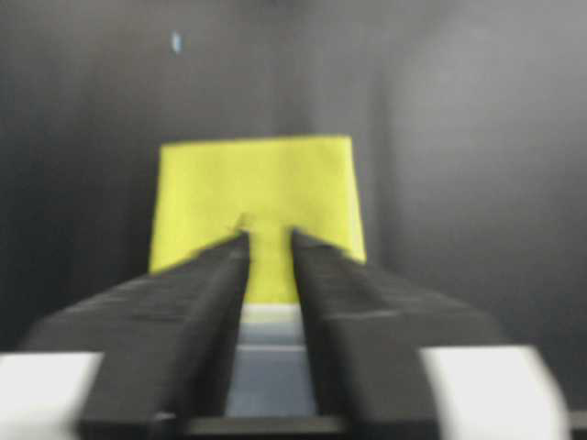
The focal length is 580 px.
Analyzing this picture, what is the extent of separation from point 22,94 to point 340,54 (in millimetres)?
293

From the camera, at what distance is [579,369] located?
420 millimetres

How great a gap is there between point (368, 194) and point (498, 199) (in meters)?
0.10

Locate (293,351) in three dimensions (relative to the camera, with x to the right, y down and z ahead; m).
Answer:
(0.008, 0.098, 0.423)

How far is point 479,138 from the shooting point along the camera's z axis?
0.49 m

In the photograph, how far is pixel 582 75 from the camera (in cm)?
51.8

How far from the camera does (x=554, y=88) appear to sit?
0.51 m

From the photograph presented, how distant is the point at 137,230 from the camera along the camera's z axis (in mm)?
478

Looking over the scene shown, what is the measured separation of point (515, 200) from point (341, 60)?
196 mm

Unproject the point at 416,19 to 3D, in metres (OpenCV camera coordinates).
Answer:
(0.126, -0.185, 0.547)

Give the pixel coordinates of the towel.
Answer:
[257,183]

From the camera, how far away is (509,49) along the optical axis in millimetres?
531

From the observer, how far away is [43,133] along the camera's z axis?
51.4 centimetres

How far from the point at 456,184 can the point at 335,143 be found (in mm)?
105

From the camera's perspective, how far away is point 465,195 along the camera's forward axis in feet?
1.56
